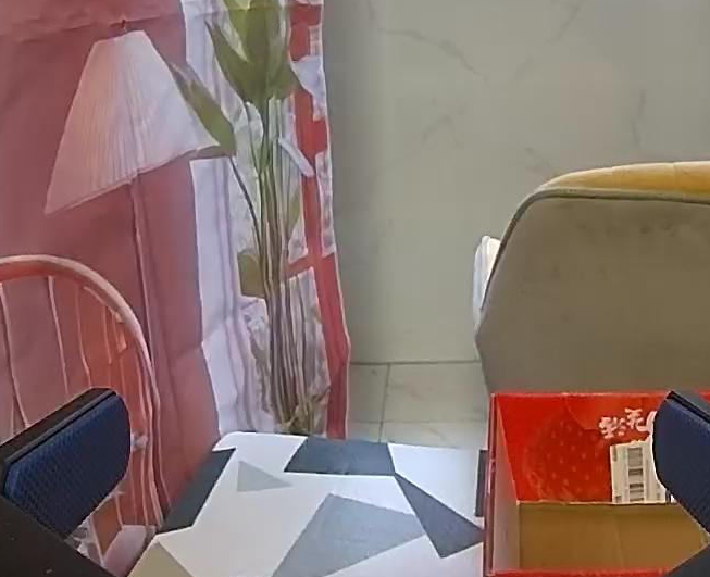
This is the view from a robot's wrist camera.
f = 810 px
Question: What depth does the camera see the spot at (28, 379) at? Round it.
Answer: Close to 54 cm.

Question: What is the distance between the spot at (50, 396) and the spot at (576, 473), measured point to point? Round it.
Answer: 44 cm

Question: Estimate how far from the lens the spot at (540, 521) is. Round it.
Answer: Roughly 68 cm.

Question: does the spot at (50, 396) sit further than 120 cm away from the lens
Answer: No

